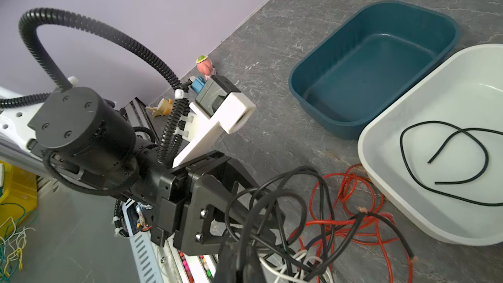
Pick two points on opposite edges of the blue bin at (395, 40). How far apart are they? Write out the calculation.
Real span ≈ 25.4 cm
Opposite edges: (311, 115), (429, 10)
Apparent span = √((429 − 311)² + (115 − 10)²) = 158 px
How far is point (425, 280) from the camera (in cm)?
27.9
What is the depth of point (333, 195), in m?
0.36
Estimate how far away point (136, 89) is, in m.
0.69
